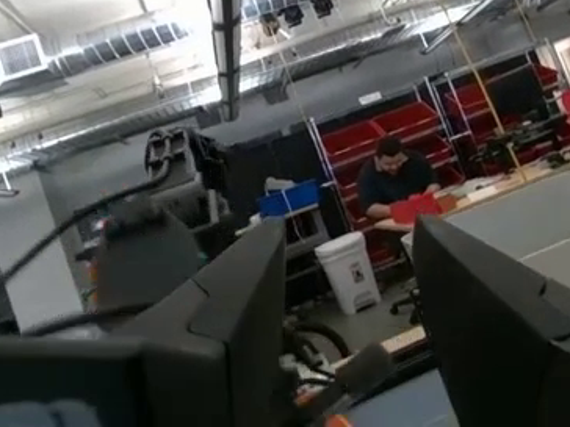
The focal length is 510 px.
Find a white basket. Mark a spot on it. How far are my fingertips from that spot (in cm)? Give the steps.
Where the fingertips would meet: at (348, 234), depth ≈ 10.9 cm
White basket: at (345, 260), depth ≈ 381.7 cm
Ahead = object depth − fingertip depth = 381.7 − 10.9 = 370.8 cm
Right of the fingertips ≈ 33.4 cm
Down from the fingertips ≈ 83.2 cm
Straight-line distance = √(ahead² + right² + down²) = √(370.8² + 33.4² + 83.2²) = 381.5 cm
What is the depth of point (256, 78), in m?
4.666
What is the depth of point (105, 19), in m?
3.711
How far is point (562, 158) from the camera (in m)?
2.551
